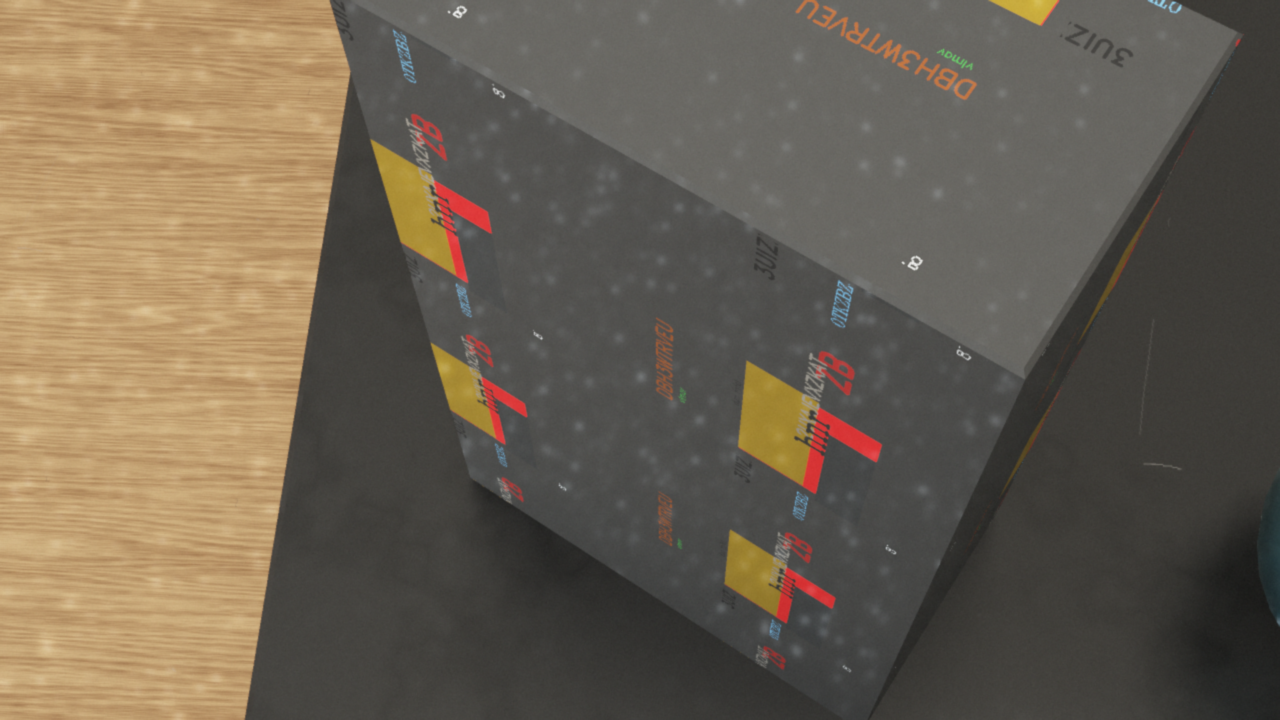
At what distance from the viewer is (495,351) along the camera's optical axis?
0.932 ft

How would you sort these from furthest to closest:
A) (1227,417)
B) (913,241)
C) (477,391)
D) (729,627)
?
(1227,417), (729,627), (477,391), (913,241)

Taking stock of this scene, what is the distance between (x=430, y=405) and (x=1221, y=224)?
199mm

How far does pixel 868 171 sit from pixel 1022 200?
19 mm

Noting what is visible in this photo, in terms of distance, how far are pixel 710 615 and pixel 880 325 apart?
0.155 m

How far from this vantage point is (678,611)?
1.141 feet

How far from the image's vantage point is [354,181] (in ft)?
1.316

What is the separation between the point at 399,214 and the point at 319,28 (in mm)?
1253

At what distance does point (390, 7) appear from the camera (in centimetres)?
20.7

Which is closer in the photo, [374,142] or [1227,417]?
[374,142]

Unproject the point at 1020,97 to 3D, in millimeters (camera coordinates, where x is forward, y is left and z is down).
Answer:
(199, -48, -33)

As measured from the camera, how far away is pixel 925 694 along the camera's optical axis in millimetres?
340

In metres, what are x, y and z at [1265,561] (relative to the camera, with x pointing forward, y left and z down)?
(0.320, -0.127, 0.041)

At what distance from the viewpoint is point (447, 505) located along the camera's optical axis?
36.1 cm

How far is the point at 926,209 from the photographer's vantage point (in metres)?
0.192

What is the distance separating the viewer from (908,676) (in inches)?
13.46

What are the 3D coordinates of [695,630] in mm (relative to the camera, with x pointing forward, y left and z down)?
(347, -12, 59)

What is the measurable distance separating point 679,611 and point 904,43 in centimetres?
17.5

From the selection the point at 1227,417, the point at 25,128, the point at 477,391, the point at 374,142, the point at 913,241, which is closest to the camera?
the point at 913,241

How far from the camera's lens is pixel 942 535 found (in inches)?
9.09

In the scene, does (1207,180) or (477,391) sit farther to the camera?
(1207,180)
